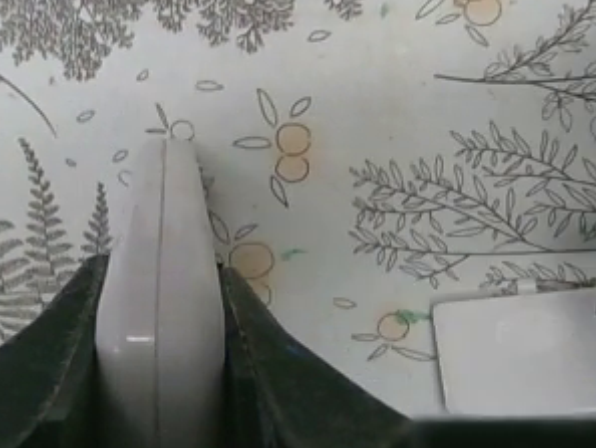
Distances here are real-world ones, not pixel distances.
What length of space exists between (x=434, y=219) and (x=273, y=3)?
7.2cm

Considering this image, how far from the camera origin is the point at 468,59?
0.685 ft

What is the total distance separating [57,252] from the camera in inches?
9.21

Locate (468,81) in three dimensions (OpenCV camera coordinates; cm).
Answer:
(4.3, -3.7, 21.0)

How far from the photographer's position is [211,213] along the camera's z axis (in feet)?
0.740

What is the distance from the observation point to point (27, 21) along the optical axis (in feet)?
0.723

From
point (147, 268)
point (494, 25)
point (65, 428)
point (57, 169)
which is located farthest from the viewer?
point (57, 169)

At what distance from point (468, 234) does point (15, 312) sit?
0.451 ft

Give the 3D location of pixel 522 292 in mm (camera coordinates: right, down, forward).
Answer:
(58, 18, 219)

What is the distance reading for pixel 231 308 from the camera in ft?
0.383

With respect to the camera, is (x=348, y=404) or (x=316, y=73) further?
(x=316, y=73)

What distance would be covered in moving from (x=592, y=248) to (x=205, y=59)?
4.44 inches

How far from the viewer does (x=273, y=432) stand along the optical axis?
7.4cm

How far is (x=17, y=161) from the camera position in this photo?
230 millimetres

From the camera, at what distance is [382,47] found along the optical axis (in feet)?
0.690

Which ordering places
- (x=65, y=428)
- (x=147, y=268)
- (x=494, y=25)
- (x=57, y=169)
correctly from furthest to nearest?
(x=57, y=169), (x=494, y=25), (x=147, y=268), (x=65, y=428)

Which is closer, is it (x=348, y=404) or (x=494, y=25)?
(x=348, y=404)

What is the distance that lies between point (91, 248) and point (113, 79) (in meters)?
0.051

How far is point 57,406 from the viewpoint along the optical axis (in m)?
0.080

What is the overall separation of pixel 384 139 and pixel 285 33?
3.9cm

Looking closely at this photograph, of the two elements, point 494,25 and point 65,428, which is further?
point 494,25

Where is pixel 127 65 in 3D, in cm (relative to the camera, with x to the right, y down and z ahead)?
(-4.9, -4.5, 22.0)
